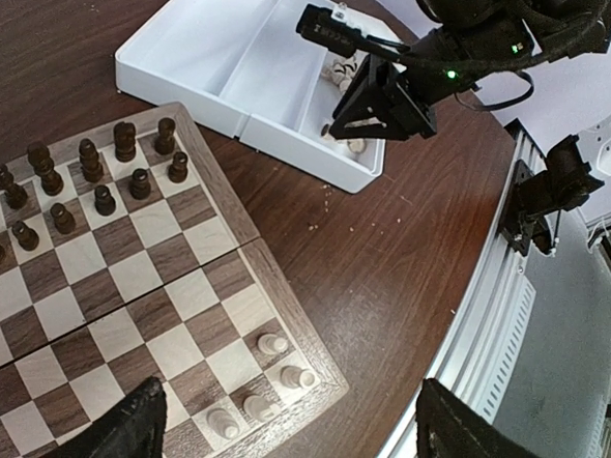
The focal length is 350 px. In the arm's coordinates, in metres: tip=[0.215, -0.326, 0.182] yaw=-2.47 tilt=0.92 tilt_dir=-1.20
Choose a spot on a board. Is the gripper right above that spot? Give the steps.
Board: at (166, 287)
Spot straight below the gripper: (215, 382)
Offset right in the image ≈ -0.039 m
Offset up in the image ≈ 0.063 m
Image right, in the arm's axes = (cos(yaw), sin(yaw)) = (cos(-2.47), sin(-2.47)) = (-0.783, -0.622)
Image up, in the arm's axes = (-sin(yaw), cos(yaw)) = (0.622, -0.783)
Move = offset right * image right + offset up * image up = -0.039 * (-0.783, -0.622) + 0.063 * (0.622, -0.783) = (0.070, -0.025) m
Goal = tip + move = (0.215, -0.326) + (0.070, -0.025) = (0.285, -0.351) m
Length of the move = sqrt(0.070^2 + (-0.025)^2) = 0.074 m
Lined up (within 0.02 m)? 0.074 >= 0.02, so no
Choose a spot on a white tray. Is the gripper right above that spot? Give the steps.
White tray: at (221, 51)
Spot straight below the gripper: (215, 382)
Offset right in the image ≈ -0.027 m
Offset up in the image ≈ 0.334 m
Image right, in the arm's axes = (cos(yaw), sin(yaw)) = (cos(-2.47), sin(-2.47)) = (-0.783, -0.622)
Image up, in the arm's axes = (-sin(yaw), cos(yaw)) = (0.622, -0.783)
Move = offset right * image right + offset up * image up = -0.027 * (-0.783, -0.622) + 0.334 * (0.622, -0.783) = (0.229, -0.245) m
Goal = tip + move = (0.215, -0.326) + (0.229, -0.245) = (0.444, -0.571) m
Length of the move = sqrt(0.229^2 + (-0.245)^2) = 0.335 m
Lined up (within 0.02 m)? 0.335 >= 0.02, so no
